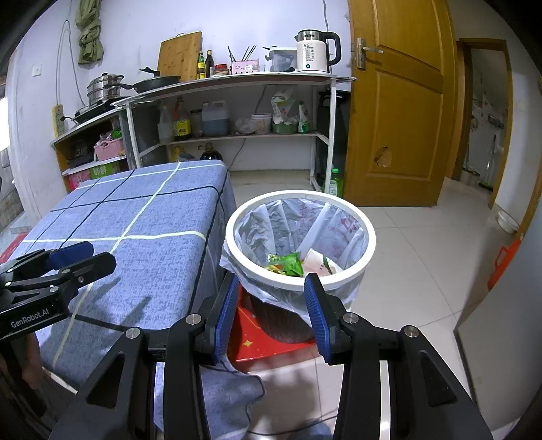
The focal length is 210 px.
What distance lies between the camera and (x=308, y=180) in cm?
145.8

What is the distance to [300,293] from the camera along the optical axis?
25.6 cm

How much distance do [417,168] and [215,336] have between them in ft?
4.628

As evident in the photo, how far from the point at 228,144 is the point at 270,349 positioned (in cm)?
124.2

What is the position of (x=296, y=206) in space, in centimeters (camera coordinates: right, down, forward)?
(5.5, -4.4, 43.3)

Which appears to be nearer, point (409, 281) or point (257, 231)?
point (257, 231)

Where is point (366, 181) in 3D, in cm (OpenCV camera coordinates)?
(55.0, -26.5, 108.1)

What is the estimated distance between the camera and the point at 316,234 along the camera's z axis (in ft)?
1.400

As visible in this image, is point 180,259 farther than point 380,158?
No

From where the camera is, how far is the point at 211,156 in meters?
1.225

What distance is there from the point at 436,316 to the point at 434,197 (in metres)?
0.995

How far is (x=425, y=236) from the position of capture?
934mm

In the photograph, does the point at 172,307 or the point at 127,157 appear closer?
the point at 172,307

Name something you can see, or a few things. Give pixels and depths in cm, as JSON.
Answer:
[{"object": "wooden door", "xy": [399, 111], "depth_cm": 84.1}, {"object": "metal shelf rack", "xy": [236, 134], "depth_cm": 111.4}, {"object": "red box", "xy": [268, 341], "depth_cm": 42.6}, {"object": "kettle", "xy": [313, 50], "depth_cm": 63.3}, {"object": "green wrapper", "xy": [290, 264], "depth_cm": 40.5}, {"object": "white-rimmed trash bin", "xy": [367, 234], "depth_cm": 31.0}]

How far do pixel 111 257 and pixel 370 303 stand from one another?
74.5 centimetres

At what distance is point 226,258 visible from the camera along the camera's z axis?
1.083 ft

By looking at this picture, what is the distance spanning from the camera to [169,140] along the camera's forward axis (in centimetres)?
111.4

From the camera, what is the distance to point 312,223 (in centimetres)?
42.7
